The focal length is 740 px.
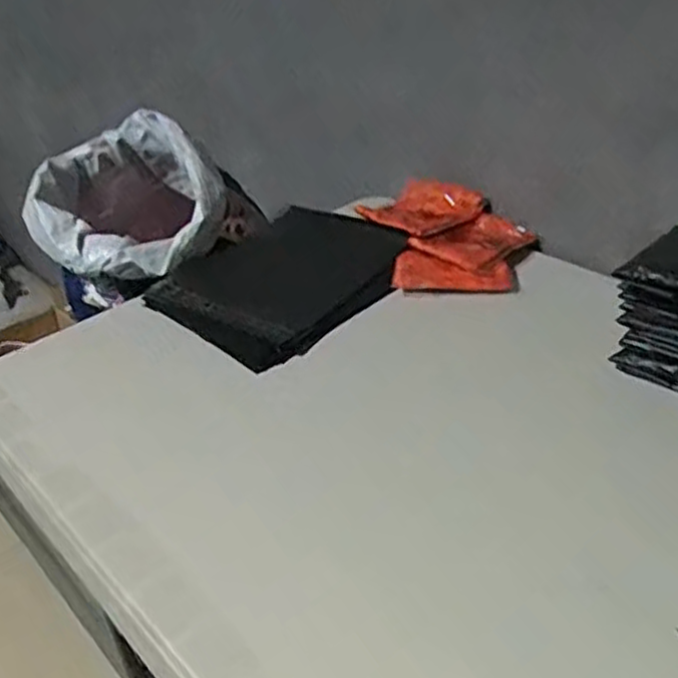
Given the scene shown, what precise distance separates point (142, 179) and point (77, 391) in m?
0.47

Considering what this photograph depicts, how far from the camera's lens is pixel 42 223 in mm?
932

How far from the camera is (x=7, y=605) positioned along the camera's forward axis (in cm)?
148.6

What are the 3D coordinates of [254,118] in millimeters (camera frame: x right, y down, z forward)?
(-126, -326, 1112)

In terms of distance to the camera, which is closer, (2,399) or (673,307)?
(673,307)

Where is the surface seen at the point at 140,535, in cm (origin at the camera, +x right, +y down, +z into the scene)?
(-19.7, 19.5, 72.8)

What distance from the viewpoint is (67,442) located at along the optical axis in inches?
27.85

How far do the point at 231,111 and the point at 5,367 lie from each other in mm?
557

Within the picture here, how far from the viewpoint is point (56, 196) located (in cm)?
104.7

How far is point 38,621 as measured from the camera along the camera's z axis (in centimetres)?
149.4

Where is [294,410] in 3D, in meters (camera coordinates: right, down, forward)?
(-0.045, 0.072, 0.742)

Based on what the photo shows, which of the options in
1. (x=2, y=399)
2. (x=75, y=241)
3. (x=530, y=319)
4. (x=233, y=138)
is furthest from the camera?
(x=233, y=138)

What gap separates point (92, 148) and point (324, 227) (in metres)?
0.37

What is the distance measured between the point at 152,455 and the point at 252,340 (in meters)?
0.15

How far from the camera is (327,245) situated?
867 mm

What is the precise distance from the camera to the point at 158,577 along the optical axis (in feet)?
2.37

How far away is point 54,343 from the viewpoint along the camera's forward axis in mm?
778

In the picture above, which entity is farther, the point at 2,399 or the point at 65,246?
the point at 65,246

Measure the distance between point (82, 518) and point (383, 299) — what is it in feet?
1.24

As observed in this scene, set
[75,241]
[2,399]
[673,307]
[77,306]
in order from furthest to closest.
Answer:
1. [77,306]
2. [75,241]
3. [2,399]
4. [673,307]

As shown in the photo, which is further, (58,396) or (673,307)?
(58,396)

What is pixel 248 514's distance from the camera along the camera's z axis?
0.75 meters

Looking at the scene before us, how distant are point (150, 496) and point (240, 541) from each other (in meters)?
0.10
